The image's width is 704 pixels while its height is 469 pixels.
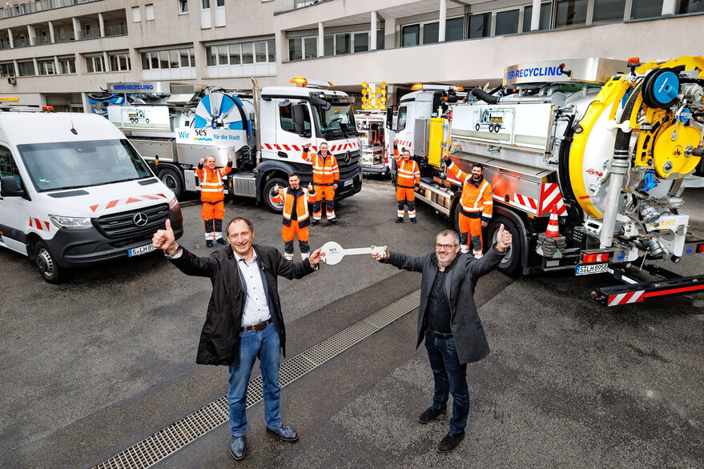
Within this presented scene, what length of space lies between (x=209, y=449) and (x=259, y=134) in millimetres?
8973

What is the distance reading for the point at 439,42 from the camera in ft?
65.4

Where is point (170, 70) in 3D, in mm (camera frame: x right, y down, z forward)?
(-13779, -12474, 32594)

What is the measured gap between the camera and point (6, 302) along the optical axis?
5.88 m

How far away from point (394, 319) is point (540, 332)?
5.76ft

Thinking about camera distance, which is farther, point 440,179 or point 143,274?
point 440,179

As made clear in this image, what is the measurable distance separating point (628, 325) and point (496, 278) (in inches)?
76.0

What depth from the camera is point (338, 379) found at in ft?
13.8

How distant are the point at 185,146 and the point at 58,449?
392 inches

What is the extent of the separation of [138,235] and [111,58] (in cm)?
3655

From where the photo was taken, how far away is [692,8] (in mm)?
13867

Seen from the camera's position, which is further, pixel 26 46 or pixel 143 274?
pixel 26 46

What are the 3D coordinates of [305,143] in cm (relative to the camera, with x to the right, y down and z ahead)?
(-113, -222, 1050)

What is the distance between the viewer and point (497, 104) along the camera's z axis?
23.3 ft

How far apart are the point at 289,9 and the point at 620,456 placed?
92.8ft

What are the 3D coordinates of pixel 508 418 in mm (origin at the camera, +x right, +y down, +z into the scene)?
(1343, 1580, 3697)

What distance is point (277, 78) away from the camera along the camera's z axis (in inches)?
1083

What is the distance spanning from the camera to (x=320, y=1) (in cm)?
2466

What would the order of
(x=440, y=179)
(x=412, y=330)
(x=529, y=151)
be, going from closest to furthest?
(x=412, y=330) < (x=529, y=151) < (x=440, y=179)

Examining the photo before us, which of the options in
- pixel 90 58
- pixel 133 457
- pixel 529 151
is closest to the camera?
pixel 133 457

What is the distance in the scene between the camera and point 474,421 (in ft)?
12.0

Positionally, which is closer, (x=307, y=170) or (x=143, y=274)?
(x=143, y=274)

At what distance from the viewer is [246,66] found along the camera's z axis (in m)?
29.2
